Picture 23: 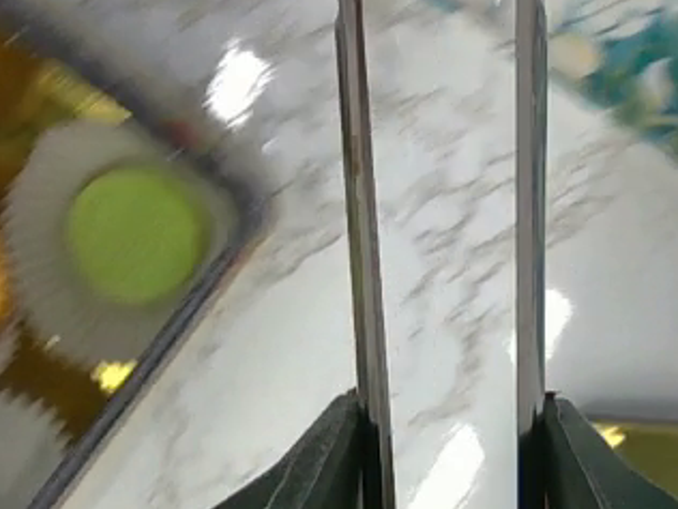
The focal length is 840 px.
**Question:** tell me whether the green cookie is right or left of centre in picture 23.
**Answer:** left

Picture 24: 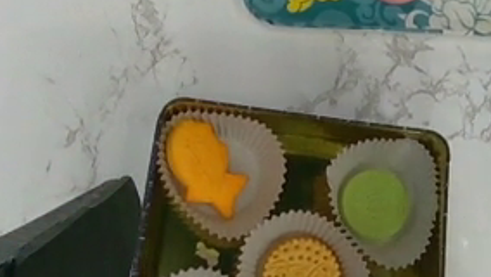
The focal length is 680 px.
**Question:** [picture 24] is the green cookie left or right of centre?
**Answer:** right

